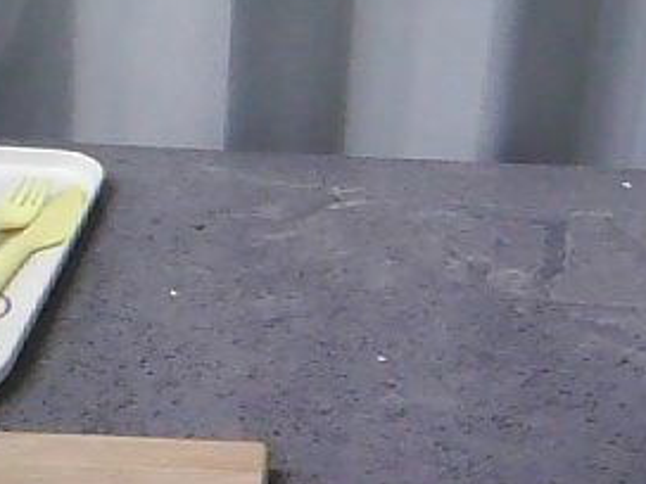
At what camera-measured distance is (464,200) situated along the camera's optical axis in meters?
0.712

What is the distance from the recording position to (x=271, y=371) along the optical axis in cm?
53.1

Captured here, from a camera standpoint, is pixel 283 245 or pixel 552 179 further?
pixel 552 179

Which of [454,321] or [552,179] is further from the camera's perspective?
[552,179]

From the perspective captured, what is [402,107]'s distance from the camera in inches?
30.40

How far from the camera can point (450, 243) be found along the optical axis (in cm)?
65.8

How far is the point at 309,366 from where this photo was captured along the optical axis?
0.537 metres

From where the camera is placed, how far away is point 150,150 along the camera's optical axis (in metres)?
0.761

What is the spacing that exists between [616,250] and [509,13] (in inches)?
6.94

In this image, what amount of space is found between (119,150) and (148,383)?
0.895 feet

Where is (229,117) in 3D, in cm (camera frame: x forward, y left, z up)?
(77.9, 6.2, 8.2)

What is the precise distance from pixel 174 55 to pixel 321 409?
0.339 m

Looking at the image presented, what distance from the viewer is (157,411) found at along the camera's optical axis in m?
0.501

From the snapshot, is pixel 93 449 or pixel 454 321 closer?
pixel 93 449

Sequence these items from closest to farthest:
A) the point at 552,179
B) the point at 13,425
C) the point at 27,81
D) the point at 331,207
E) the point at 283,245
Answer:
the point at 13,425 < the point at 283,245 < the point at 331,207 < the point at 552,179 < the point at 27,81

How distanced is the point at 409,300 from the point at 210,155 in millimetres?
215

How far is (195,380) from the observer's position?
1.717 feet

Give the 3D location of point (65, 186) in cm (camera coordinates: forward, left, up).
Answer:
(68.5, 14.8, 3.2)

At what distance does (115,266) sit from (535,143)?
1.003 ft

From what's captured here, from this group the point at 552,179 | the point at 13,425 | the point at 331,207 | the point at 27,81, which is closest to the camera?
the point at 13,425

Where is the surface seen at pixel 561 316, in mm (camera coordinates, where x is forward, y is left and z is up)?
(587, -121, -38)

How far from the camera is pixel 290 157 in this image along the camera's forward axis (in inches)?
29.86

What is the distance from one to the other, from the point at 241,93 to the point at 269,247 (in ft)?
0.541
